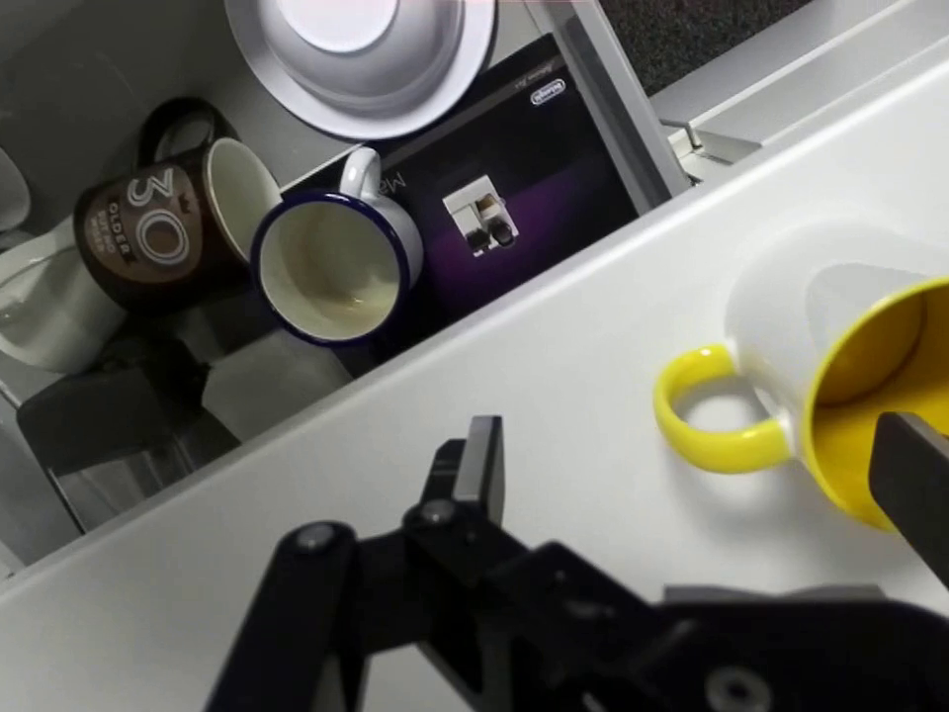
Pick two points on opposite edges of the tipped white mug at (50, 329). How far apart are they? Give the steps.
Real size ≈ 8.9 cm
Edge pixels: (4, 252), (76, 372)
Size in pixels = sqrt((76 - 4)^2 + (372 - 252)^2) = 140 px
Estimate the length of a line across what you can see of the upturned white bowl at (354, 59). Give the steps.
Real size ≈ 14.5 cm
Edge pixels: (252, 70), (479, 70)
Size in pixels = 479 - 252 = 227 px
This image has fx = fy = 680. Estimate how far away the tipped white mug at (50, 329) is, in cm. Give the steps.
Distance = focal length * real size / size in pixels = 680 * 8.9 / 140 = 43.2 cm
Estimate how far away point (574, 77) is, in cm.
42.5
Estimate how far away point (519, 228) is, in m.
0.462
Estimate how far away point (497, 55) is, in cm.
43.0
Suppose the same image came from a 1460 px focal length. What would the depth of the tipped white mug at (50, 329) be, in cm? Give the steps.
Distance = focal length * real size / size in pixels = 1460 * 8.9 / 140 = 92.8 cm
